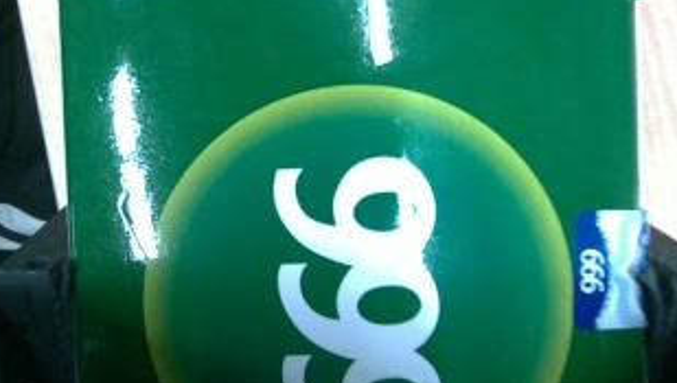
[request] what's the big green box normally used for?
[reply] It holds and protects a packaged product.
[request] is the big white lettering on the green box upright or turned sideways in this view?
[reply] turned sideways
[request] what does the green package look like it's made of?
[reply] glossy printed cardboard
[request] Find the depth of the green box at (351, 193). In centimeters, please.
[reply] 6.6
